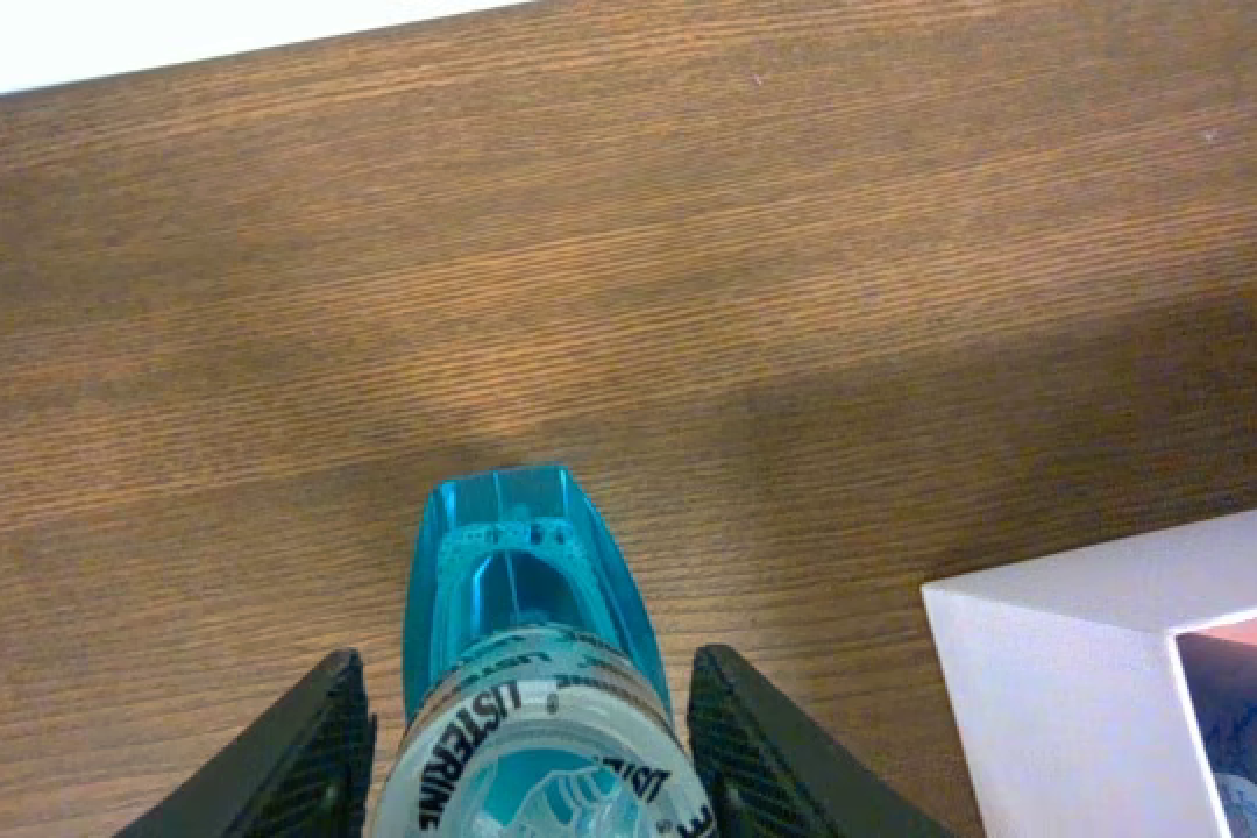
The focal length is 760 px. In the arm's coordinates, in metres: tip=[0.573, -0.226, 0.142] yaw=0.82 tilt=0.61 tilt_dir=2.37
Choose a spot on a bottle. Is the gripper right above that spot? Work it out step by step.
Bottle: pixel (543, 755)
Spot straight below the gripper: (530, 688)
Error right in the image: about 0.001 m
Error up in the image: about 0.000 m
Image right, in the arm's axes = (cos(yaw), sin(yaw)) = (cos(0.82), sin(0.82)) = (0.682, 0.731)
Image up, in the arm's axes = (-sin(yaw), cos(yaw)) = (-0.731, 0.682)
Move = error right * image right + error up * image up = 0.001 * (0.682, 0.731) + 0.000 * (-0.731, 0.682) = (0.001, 0.001) m
Target = tip + move = (0.573, -0.226) + (0.001, 0.001) = (0.574, -0.225) m
Distance to move = sqrt(0.001^2 + 0.001^2) = 0.001 m
Lined up (within 0.02 m)? 0.001 < 0.02, so yes
